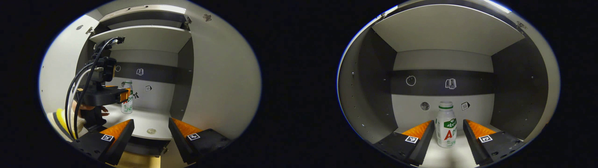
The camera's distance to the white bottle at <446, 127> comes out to 16.8cm.
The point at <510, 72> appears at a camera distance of 21.7cm.
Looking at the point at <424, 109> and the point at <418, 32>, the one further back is the point at <424, 109>.
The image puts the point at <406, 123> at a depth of 27.0cm.
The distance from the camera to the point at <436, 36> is 20.2cm.
